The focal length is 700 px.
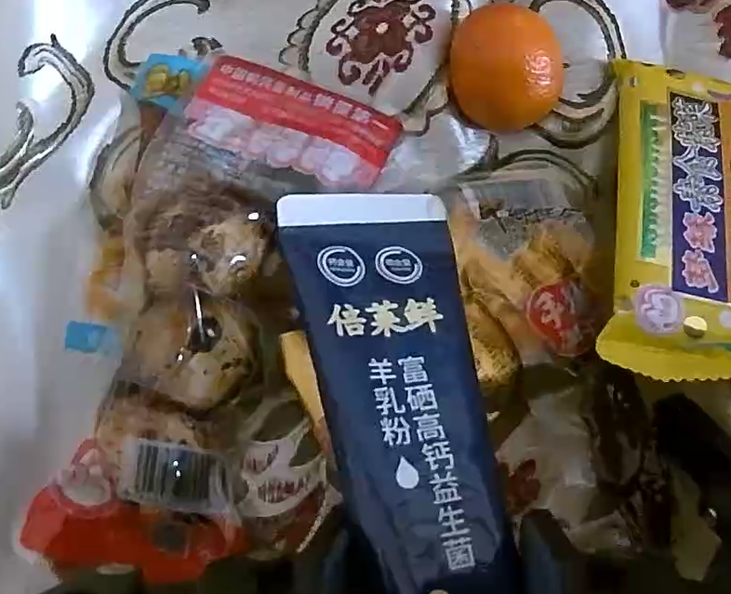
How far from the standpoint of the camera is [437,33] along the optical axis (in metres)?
0.193

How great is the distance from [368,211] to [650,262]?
0.229 feet

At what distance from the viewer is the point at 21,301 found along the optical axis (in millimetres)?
175

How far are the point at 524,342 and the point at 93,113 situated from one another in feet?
0.467

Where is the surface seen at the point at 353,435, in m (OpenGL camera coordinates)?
(-0.003, -0.029, -0.145)

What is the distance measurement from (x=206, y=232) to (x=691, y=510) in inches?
5.31

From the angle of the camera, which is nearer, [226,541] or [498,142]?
[226,541]

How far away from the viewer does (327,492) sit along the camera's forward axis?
0.544 feet

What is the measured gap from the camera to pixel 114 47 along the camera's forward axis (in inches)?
8.29

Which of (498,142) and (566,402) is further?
(498,142)

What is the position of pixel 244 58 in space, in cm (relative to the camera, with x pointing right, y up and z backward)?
(-3.9, 7.6, -20.8)

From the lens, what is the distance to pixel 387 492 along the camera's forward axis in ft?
0.455

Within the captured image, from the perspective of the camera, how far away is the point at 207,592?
84 millimetres

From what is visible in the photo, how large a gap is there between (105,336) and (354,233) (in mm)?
74

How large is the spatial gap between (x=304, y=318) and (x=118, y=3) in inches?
5.73

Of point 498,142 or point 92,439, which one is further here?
point 498,142

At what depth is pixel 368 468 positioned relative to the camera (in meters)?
0.141

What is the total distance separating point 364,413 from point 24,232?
113 millimetres

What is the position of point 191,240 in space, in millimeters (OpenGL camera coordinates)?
(-42, 14, -162)

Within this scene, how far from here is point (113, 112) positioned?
7.67 inches

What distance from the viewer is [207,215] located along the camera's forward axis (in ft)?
0.550
